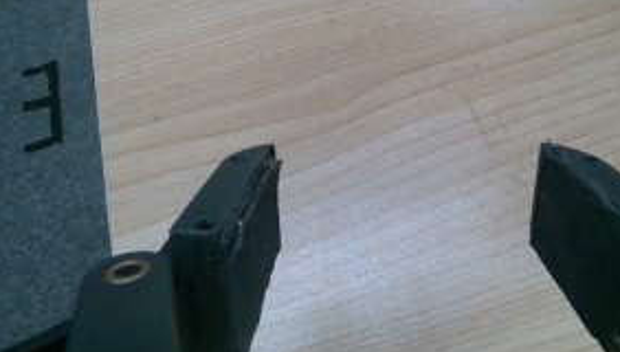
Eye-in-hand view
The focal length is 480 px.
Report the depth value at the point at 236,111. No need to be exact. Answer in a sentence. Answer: The point at 236,111 has a depth from the camera of 8 inches.
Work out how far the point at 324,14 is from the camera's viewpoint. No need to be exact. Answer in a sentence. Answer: From the viewpoint of this photo, the point at 324,14 is 8 inches away.
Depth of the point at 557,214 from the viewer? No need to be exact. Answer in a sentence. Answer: The point at 557,214 has a depth from the camera of 4 inches.
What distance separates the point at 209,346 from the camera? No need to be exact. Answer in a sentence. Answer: Measured from the camera, the point at 209,346 is 3 inches away.
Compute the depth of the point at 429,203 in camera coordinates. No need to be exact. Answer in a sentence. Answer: The point at 429,203 lies at roughly 7 inches from the camera.
